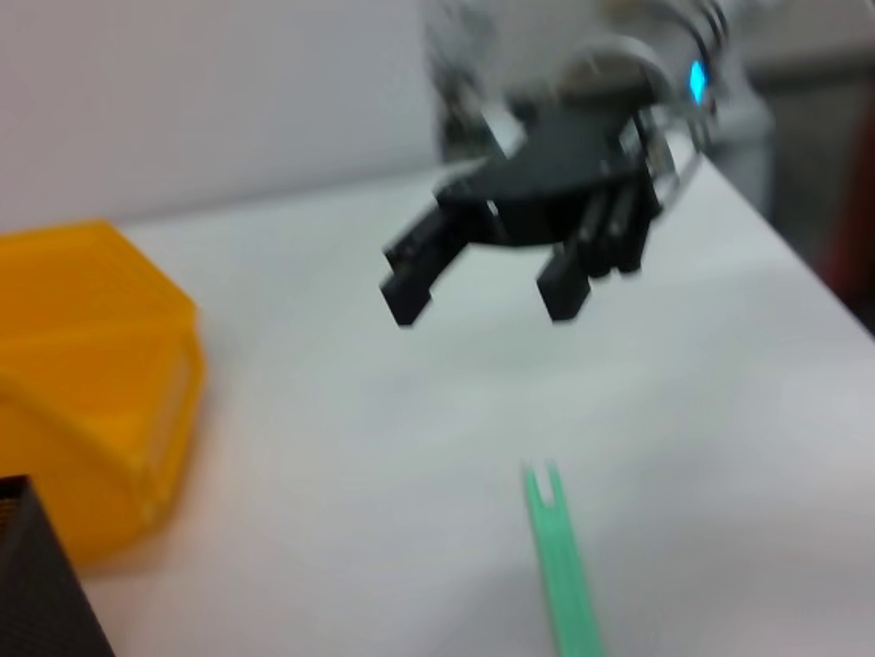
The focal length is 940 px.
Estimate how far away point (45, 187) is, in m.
0.79
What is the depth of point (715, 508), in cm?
39.8
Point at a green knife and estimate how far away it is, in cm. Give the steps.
Pixel: (563, 566)
Edge pixels: (540, 567), (581, 557)
Span in pixels = √((581 − 540)² + (567 − 557)²) = 42 px
True span ≈ 1.7 cm
Depth = focal length × true span ÷ span in pixels = 940 × 1.7 ÷ 42 = 38.0 cm
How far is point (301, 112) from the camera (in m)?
0.77
